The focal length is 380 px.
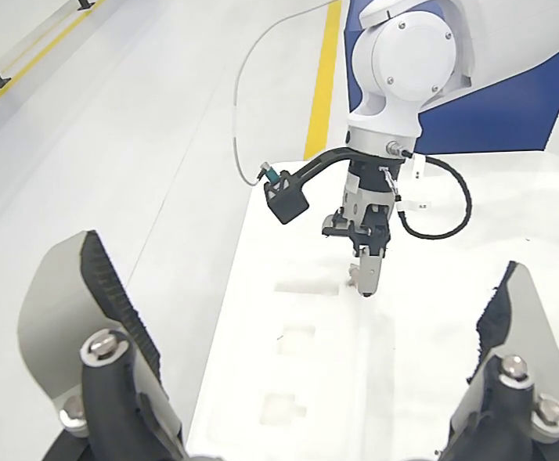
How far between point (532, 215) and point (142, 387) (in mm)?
677

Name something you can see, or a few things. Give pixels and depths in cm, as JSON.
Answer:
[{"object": "blue cabinet", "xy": [498, 114], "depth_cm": 69.6}]

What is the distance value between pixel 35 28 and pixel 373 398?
4369 millimetres

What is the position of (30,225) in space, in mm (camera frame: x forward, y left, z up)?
(1801, 1155, 25)

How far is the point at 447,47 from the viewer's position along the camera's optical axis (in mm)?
326

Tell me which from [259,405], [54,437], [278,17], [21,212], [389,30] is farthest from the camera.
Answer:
[278,17]

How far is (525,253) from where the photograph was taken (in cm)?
54.0

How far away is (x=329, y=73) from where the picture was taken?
2153 mm

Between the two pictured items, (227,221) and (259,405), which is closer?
(259,405)

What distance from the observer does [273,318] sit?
52.8 cm

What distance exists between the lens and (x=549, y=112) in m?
0.671

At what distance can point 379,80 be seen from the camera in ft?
1.119

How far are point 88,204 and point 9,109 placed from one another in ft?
4.808

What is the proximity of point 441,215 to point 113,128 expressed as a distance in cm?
207.3

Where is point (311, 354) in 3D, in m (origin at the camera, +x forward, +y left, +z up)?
(0.480, -0.041, -0.162)

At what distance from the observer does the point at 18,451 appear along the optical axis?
1108 mm

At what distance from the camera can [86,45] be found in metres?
3.150
